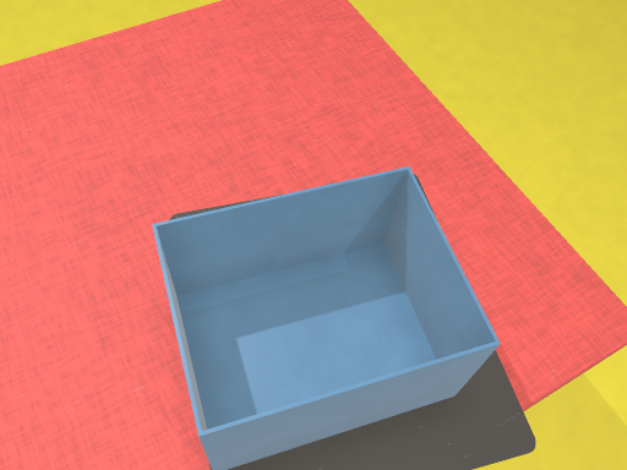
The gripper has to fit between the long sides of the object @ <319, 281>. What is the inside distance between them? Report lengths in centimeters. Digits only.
19.6
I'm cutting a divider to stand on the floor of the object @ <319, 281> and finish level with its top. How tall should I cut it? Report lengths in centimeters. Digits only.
14.7
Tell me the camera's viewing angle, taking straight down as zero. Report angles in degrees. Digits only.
32
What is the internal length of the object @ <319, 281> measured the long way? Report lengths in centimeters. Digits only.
25.7
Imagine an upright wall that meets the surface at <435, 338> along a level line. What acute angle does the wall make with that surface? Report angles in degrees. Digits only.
0
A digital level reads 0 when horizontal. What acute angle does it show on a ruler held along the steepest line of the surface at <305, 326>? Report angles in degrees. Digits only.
0
